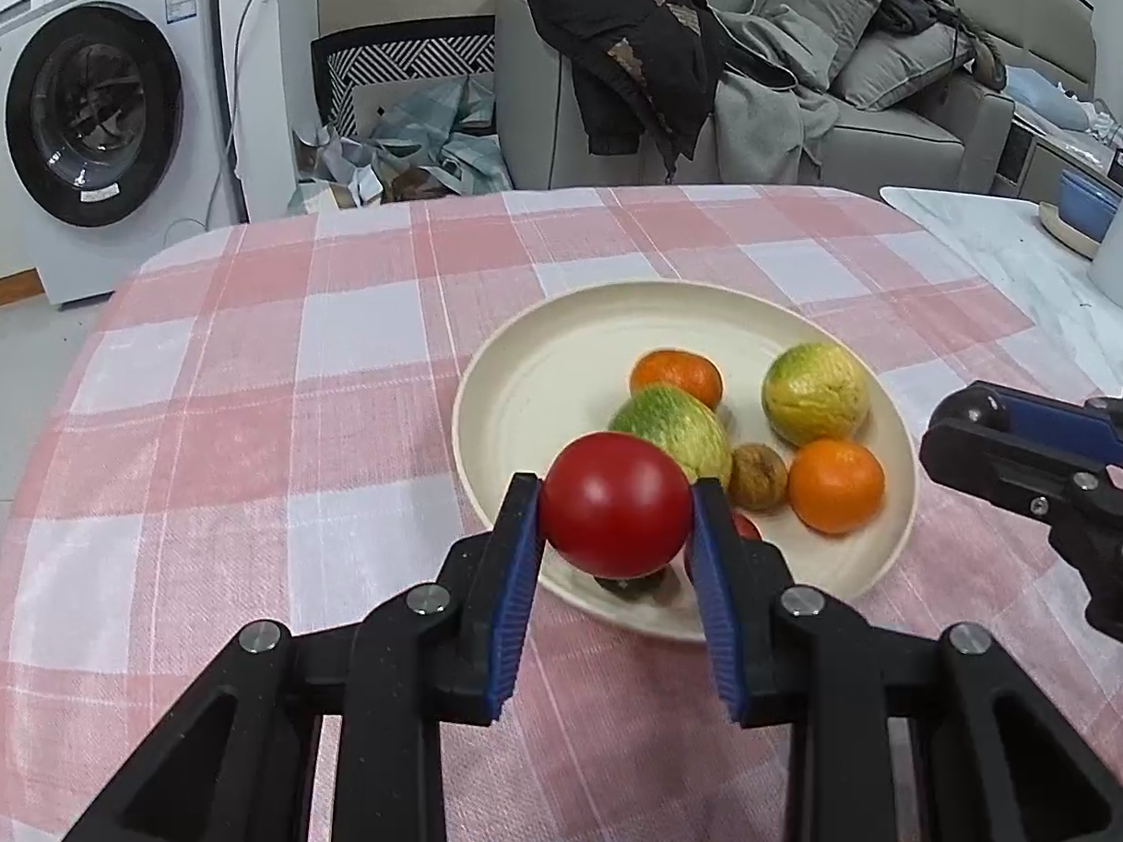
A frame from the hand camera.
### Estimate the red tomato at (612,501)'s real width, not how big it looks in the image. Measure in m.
0.03 metres.

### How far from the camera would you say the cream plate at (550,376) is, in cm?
26 centimetres.

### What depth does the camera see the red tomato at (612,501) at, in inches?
4 inches.

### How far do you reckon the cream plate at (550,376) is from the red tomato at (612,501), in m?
0.16 metres.

